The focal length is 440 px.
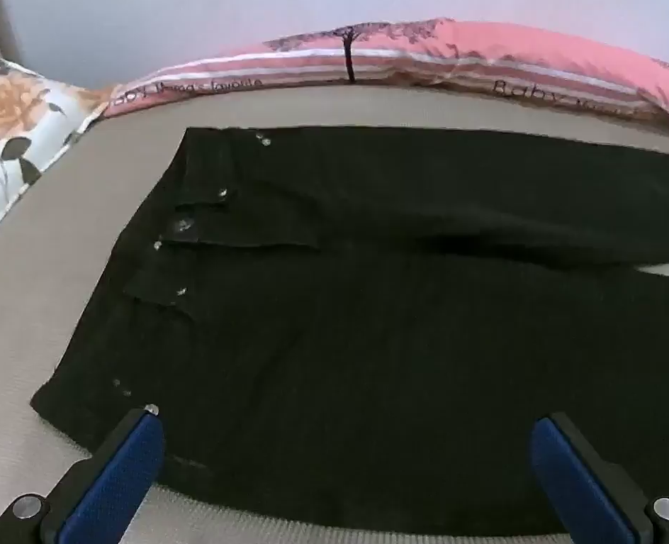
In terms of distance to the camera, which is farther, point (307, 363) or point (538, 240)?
point (538, 240)

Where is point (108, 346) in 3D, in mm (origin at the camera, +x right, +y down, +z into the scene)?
(-158, 51, 274)

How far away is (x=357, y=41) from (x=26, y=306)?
48.3 cm

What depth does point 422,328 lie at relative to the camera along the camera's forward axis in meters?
0.274

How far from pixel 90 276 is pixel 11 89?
1.415 feet

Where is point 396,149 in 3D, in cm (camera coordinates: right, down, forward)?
(6.2, -12.4, 42.7)

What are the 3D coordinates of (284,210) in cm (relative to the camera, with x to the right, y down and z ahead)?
(-4.1, -5.1, 35.5)

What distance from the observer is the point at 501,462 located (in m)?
0.209

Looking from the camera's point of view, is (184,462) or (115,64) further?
(115,64)

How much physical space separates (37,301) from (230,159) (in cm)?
23.3

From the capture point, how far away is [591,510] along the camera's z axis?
0.069 m

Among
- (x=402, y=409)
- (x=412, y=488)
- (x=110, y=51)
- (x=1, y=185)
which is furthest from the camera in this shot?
(x=110, y=51)

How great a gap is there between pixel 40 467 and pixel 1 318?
170 millimetres

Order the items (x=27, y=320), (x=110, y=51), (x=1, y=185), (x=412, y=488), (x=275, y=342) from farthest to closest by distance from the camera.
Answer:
(x=110, y=51) → (x=1, y=185) → (x=27, y=320) → (x=275, y=342) → (x=412, y=488)

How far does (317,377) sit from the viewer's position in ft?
0.837

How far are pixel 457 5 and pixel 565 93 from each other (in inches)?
9.78

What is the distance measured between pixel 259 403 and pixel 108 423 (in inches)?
3.85

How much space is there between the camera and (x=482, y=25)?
494mm

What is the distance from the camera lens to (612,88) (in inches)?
17.48

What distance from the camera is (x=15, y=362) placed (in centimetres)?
28.0

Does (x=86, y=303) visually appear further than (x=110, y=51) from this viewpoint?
No

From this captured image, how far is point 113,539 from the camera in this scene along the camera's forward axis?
73 millimetres

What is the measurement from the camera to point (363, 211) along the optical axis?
1.126 feet
